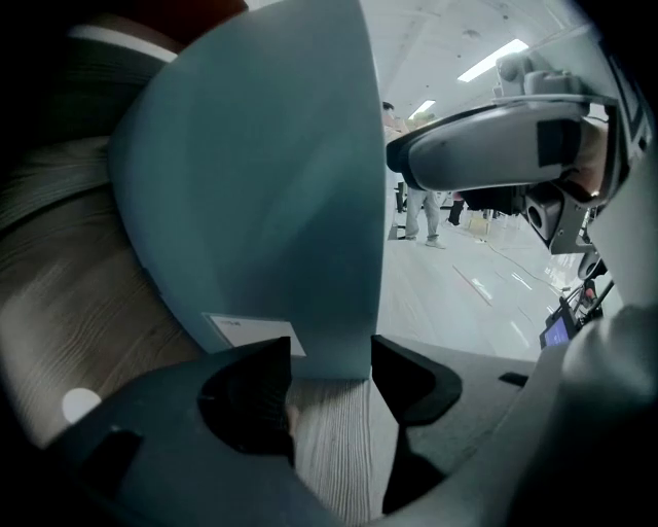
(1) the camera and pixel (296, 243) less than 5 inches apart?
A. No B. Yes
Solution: B.
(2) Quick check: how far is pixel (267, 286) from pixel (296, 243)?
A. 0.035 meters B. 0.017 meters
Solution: A.
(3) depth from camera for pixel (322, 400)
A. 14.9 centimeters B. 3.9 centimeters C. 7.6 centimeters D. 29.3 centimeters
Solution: A.
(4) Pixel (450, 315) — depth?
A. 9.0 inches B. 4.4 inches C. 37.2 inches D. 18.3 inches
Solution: A.
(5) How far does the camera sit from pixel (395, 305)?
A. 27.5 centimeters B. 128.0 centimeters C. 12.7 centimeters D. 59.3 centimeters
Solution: A.
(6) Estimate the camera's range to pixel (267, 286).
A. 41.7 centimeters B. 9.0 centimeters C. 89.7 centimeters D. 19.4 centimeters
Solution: B.
